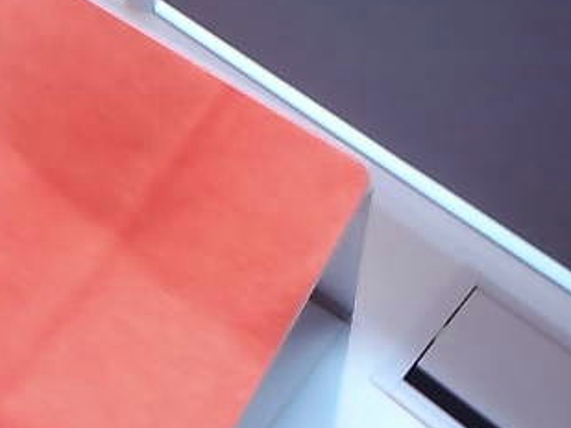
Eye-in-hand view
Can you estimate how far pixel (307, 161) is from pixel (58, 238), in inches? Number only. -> 3
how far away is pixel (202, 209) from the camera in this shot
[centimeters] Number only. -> 23
